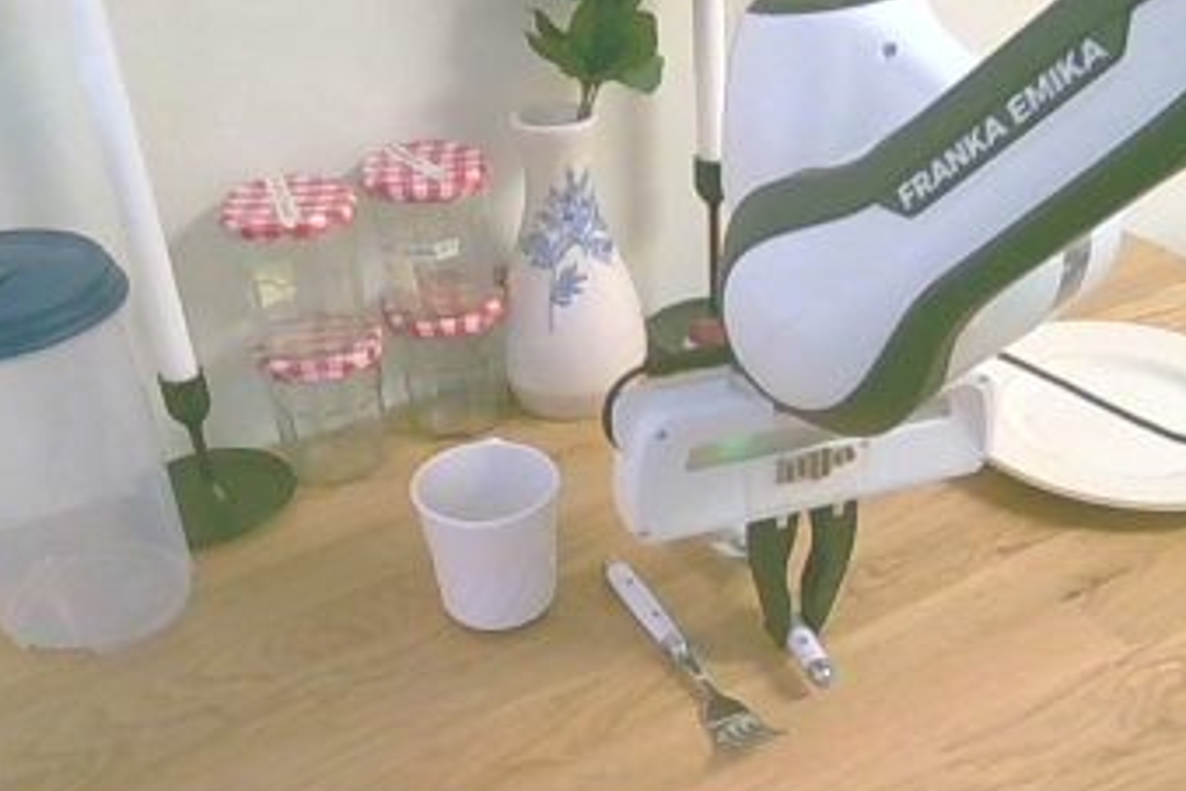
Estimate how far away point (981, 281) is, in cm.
44.2
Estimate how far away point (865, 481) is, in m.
0.703
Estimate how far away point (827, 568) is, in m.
0.740
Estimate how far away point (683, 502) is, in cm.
67.3
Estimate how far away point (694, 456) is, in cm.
66.2
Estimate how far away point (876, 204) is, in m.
0.452
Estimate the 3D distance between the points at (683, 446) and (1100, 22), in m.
0.308
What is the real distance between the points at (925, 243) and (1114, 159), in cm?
6.8
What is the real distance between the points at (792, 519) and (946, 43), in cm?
25.2
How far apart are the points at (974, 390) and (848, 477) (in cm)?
7.6
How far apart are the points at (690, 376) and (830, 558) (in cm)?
14.4
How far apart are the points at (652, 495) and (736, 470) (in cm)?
4.4
